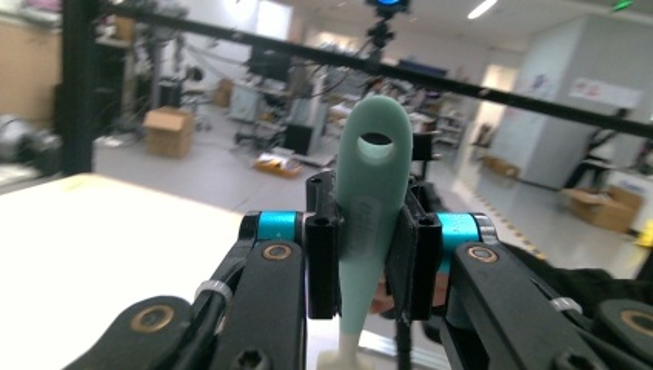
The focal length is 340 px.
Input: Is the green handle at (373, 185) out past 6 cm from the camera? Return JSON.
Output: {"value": true}
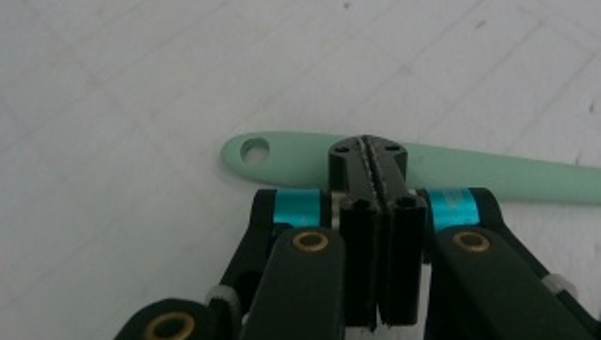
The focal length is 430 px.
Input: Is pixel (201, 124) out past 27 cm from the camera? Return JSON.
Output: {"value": false}
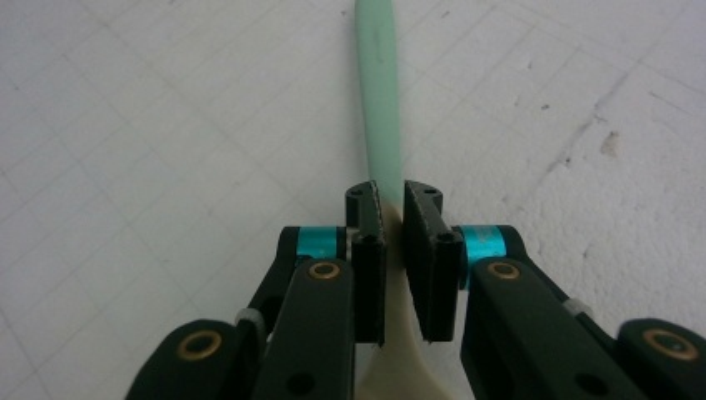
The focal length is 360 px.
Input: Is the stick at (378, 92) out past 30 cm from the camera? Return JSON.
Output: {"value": false}
